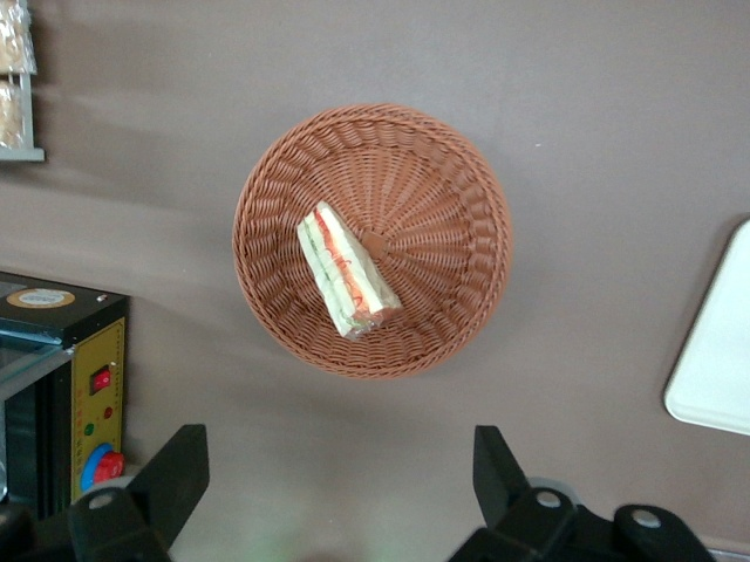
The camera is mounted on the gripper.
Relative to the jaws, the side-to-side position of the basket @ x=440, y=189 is 8.2cm right.
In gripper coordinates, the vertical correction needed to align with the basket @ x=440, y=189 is 10.2cm up.
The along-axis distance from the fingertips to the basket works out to 35.7cm.
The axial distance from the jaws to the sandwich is 28.6cm.
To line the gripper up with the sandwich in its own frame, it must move 2.2cm up.
